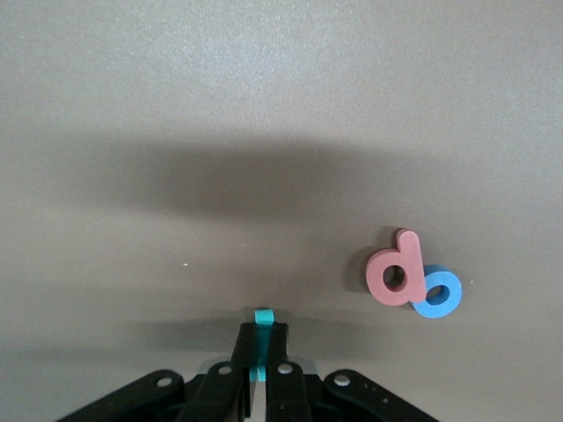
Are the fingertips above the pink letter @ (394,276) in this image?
no
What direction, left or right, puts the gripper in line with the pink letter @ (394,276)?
right
